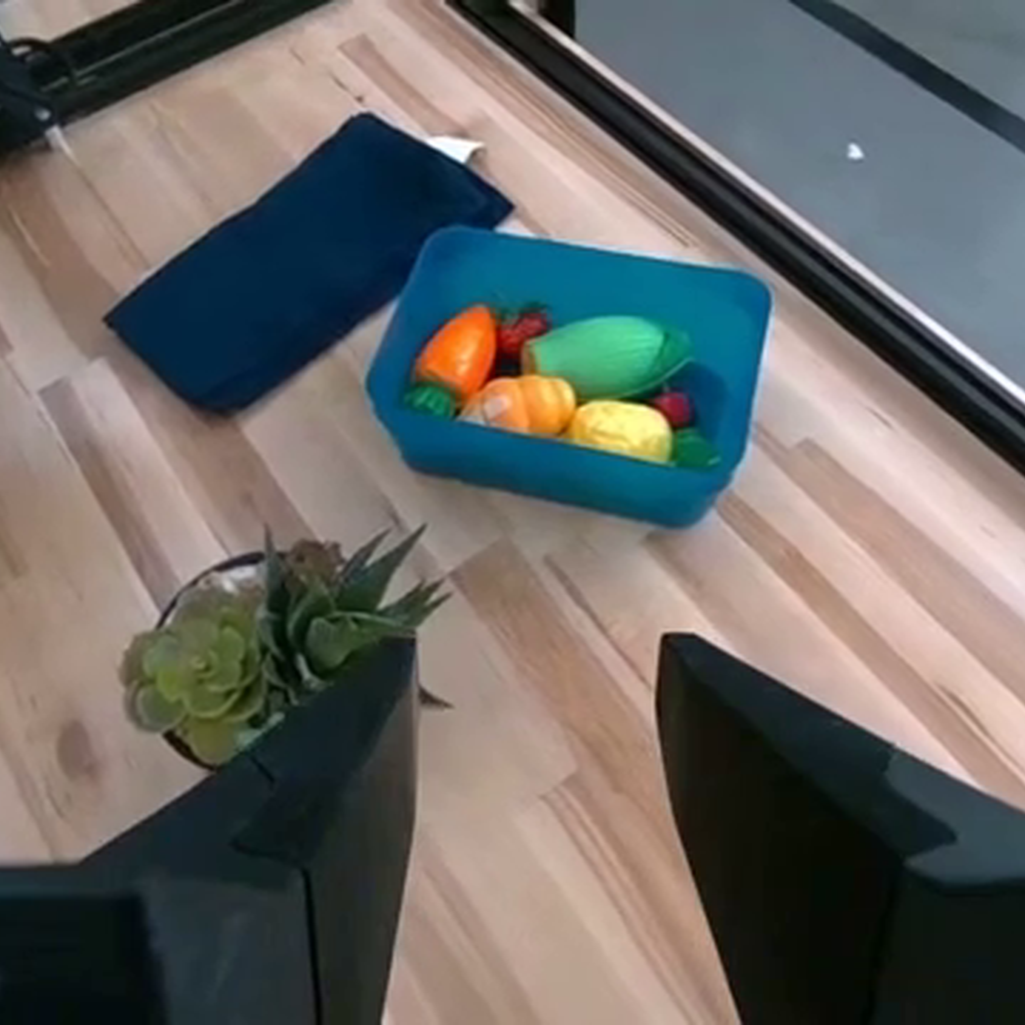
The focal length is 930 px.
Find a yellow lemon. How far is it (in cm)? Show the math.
Location: (619, 431)
Edges: (574, 415), (674, 440)
Size in pixels = sqrt((674 - 574)**2 + (440 - 415)**2) = 103 px
True size ~ 5.1 cm
Depth = focal length * true size / size in pixels = 930 * 5.1 / 103 = 46.0 cm
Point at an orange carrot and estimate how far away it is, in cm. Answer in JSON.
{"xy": [456, 348], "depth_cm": 50.5}
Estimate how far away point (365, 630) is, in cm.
36.8
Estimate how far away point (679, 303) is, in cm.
49.8
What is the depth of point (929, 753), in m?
0.42
